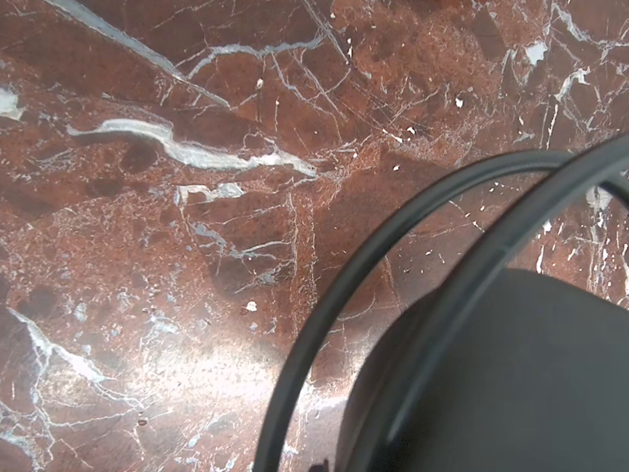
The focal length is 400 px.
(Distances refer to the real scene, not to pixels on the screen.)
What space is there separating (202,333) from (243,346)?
2.6cm

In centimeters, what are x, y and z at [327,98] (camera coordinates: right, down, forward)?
(0.9, -7.6, 24.6)

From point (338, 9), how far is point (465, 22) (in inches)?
3.65

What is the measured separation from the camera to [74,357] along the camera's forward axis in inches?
8.45

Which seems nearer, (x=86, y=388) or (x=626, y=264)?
(x=86, y=388)

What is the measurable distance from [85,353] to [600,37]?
1.381 ft

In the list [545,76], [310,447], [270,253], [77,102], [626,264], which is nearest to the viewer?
[77,102]

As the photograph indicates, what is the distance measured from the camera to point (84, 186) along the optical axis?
0.685 feet

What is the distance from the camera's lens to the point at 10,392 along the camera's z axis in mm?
207

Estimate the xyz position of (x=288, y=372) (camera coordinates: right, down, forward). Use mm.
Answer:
(-6, 32, 97)

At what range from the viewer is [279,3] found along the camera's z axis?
0.231 metres

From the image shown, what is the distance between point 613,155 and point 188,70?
0.665 feet

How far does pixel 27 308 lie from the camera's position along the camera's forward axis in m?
0.206

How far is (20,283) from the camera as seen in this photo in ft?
0.669

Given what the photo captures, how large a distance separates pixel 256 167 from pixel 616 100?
314 mm

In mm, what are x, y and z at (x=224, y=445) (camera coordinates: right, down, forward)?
(-56, 122, 246)

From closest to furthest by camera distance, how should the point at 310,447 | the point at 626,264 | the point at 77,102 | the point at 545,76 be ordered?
1. the point at 77,102
2. the point at 310,447
3. the point at 545,76
4. the point at 626,264

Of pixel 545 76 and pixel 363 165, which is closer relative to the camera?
pixel 363 165

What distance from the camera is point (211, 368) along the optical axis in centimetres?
23.9

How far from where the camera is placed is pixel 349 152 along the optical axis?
25.4 centimetres

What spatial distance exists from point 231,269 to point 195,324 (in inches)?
1.41

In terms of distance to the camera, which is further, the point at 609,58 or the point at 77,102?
the point at 609,58

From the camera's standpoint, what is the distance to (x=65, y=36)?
20.1 cm
